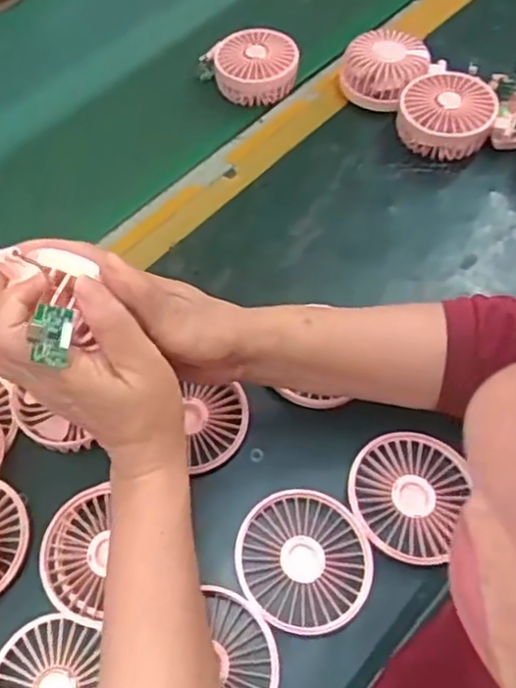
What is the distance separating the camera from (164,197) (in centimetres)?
59.2

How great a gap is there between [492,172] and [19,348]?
485 mm

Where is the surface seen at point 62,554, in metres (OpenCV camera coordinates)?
(-0.132, 0.140, 0.425)

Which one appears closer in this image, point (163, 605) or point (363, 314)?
point (163, 605)

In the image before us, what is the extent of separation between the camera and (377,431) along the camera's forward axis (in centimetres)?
48.6

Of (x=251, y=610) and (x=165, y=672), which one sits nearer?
(x=165, y=672)

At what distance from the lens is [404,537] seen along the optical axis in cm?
44.9

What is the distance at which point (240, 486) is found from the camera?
0.468m

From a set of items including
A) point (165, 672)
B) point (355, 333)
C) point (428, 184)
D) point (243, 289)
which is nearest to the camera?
point (165, 672)

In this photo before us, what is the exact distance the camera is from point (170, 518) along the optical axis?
359 millimetres

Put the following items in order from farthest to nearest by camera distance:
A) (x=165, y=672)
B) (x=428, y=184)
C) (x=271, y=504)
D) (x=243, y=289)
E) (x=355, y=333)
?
(x=428, y=184), (x=243, y=289), (x=271, y=504), (x=355, y=333), (x=165, y=672)

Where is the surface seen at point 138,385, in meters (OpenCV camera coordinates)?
(-0.065, 0.022, 0.339)

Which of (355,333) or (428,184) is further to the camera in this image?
(428,184)

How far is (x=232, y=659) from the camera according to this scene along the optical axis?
41.0 cm

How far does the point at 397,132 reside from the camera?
0.633 meters

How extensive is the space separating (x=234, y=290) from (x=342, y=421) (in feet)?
0.470

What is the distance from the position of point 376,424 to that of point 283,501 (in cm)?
9.1

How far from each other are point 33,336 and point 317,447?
248 millimetres

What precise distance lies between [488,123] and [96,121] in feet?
1.403

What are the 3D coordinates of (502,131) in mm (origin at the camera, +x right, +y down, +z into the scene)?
(229, -201, 604)

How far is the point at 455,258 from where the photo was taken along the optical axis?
1.868 ft

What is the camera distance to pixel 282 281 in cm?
55.1

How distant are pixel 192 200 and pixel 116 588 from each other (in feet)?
1.165
